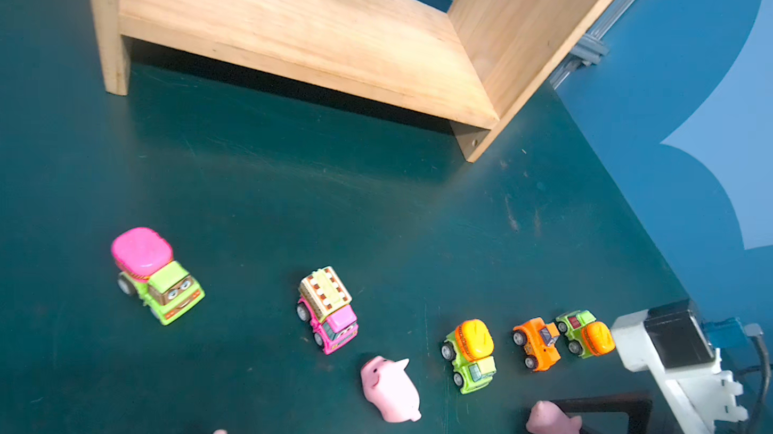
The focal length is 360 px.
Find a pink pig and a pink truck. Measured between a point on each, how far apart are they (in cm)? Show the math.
Pink pig: pixel (390, 391), depth ≈ 24.2 cm
Pink truck: pixel (323, 307), depth ≈ 24.1 cm
Difference in the image plane ≈ 7.0 cm
Depth difference = 24.2 - 24.1 = 0.1 cm
Total distance = √(difference in the image plane² + depth difference²) = √(7.0² + 0.1²) = 7.0 cm
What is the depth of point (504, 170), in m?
0.50
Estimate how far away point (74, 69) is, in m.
0.28
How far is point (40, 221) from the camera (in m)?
0.22
